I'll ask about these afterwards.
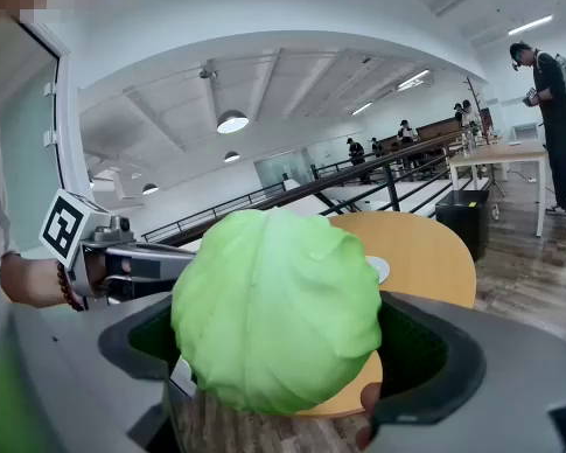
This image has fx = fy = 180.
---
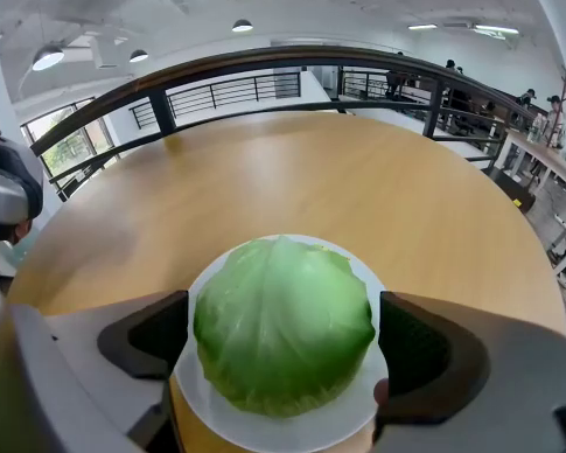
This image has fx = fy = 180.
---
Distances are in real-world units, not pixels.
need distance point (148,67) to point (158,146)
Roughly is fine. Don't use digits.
Six hundred sixty-six centimetres
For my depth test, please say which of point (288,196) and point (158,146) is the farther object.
Point (158,146)
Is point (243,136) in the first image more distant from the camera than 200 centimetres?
Yes
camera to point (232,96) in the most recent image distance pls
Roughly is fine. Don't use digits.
Four hundred eighty-five centimetres
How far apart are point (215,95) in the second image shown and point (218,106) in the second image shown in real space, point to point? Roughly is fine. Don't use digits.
Forty-seven centimetres
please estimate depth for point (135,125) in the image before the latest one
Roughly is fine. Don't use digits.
Three hundred one centimetres
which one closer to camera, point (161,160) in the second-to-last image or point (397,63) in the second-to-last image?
Point (397,63) in the second-to-last image
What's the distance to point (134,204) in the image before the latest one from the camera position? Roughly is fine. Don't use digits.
Five hundred fifteen centimetres
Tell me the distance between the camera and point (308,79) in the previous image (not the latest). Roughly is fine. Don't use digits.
Four hundred twenty-three centimetres
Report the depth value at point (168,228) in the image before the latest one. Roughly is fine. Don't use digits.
Six hundred centimetres
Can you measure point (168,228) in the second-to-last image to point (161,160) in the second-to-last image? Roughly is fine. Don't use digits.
Two hundred fifty-four centimetres
